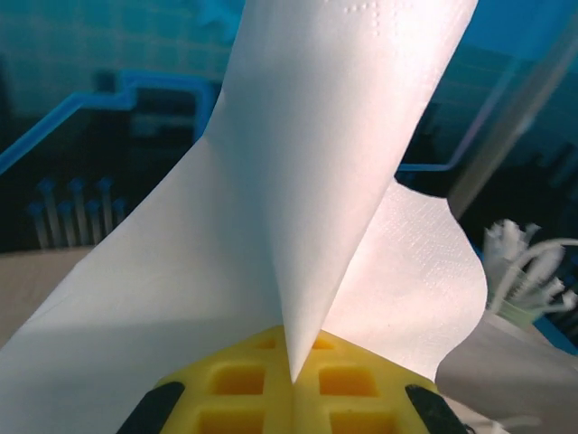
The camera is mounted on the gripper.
Input: Which one is less deep in the scene, the napkin near (315,181) or the point at (101,32)?
Output: The napkin near (315,181)
Input: Which one is less deep in the scene, the point at (420,212) or the point at (6,240)?
Output: The point at (420,212)
Input: Which one is less deep in the scene, the point at (260,79) or the point at (479,386)?
Output: The point at (260,79)
Input: Which one is less deep in the scene, the point at (526,87) or the point at (504,233)?
Output: The point at (504,233)
Input: Kindly provide the distance between the point at (479,386) and the napkin near (315,181).
Output: 0.379 m
